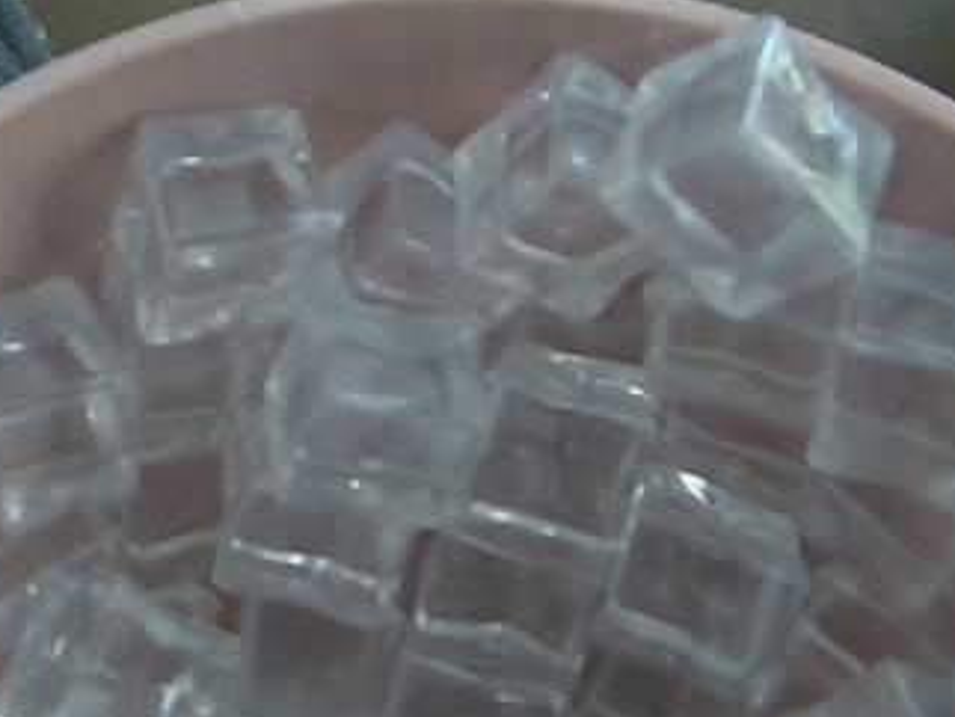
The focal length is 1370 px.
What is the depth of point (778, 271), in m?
0.17
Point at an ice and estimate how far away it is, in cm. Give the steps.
Position in the image: (745, 176)
Edges: (652, 70), (844, 272)
Size in the image = √((844 - 652)² + (272 - 70)²) = 279 px
Physical size ≈ 3.3 cm
Distance from the camera = focal length × physical size / size in the image = 1370 × 3.3 / 279 = 16.2 cm
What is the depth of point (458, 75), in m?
0.16
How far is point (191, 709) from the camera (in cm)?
18.2
